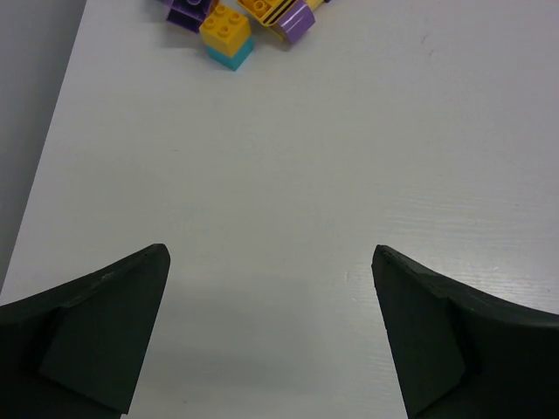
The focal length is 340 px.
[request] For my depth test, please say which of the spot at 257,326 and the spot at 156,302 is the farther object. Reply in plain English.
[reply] The spot at 257,326 sits farther back.
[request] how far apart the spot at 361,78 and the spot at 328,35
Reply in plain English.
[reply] ~0.058 m
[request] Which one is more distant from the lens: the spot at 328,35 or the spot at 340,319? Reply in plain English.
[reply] My answer is the spot at 328,35.
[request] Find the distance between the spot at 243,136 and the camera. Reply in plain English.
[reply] The camera is 0.306 m from the spot at 243,136.
